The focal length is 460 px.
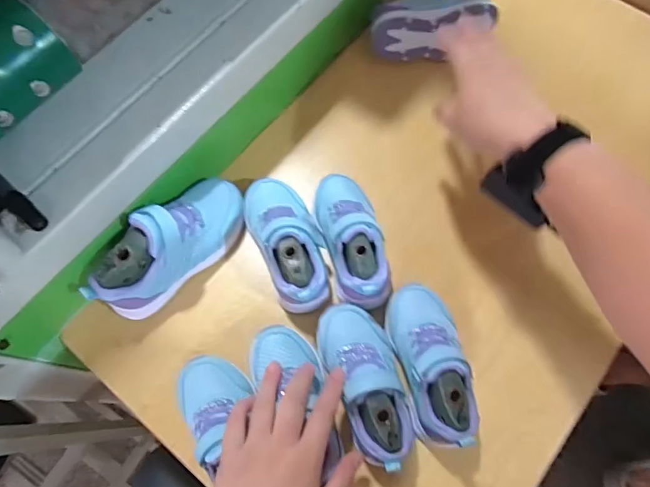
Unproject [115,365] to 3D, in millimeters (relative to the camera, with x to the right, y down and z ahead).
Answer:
(-220, 128, 479)

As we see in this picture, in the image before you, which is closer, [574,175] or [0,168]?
[574,175]

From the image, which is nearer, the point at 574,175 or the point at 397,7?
the point at 574,175

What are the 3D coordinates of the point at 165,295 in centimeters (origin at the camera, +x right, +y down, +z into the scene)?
(-17.2, 5.7, 49.5)

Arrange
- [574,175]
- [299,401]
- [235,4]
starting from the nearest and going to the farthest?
[574,175] < [299,401] < [235,4]

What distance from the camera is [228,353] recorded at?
49.5 centimetres

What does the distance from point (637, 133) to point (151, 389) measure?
0.635 meters

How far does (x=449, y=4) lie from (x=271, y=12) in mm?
230

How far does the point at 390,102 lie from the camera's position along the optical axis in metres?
0.590

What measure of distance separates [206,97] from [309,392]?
303 mm

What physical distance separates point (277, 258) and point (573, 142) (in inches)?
10.84

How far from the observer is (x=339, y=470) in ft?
1.290

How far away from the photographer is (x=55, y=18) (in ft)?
1.121

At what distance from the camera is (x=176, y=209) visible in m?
0.481

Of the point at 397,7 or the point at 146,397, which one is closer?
the point at 146,397

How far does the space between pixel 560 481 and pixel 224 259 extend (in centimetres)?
105.1

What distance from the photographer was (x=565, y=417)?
0.456 metres

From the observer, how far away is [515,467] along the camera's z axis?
0.441 meters

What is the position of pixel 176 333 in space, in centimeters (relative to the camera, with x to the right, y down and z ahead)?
(-16.2, 9.8, 49.7)

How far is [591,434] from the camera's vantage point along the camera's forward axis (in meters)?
1.146

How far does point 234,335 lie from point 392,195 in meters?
0.251

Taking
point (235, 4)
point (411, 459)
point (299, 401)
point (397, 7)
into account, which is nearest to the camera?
point (299, 401)

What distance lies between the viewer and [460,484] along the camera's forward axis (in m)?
0.438
